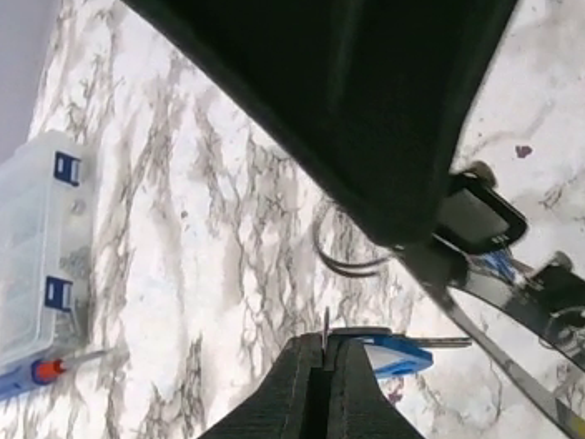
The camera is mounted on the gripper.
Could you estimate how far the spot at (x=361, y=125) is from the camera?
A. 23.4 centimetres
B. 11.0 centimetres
B

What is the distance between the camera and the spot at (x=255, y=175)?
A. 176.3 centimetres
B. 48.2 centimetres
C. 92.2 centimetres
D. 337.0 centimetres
B

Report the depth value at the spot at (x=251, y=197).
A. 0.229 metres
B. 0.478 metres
B

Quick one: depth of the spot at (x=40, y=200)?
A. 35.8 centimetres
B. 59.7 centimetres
B

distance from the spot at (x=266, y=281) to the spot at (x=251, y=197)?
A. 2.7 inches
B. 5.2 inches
A

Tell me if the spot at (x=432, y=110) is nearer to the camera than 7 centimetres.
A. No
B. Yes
A

